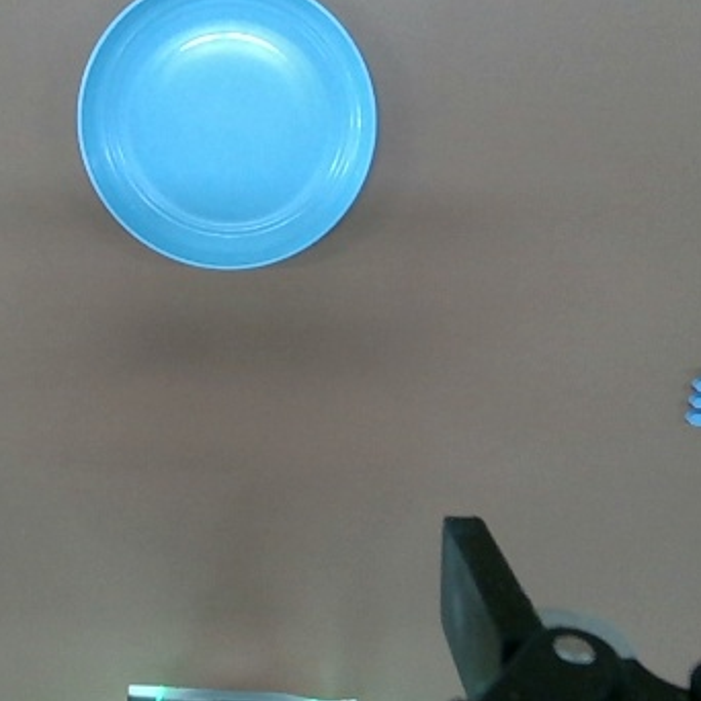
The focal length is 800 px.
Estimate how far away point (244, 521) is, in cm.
62.8
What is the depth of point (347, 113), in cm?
53.6
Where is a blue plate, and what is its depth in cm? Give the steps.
Pixel: (228, 107)
Opposite edges: (78, 119), (376, 119)
Size in the image = 376 - 78 = 298 px
True size ~ 19.7 cm
Depth = focal length * true size / size in the image = 800 * 19.7 / 298 = 52.9 cm
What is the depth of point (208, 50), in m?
0.532
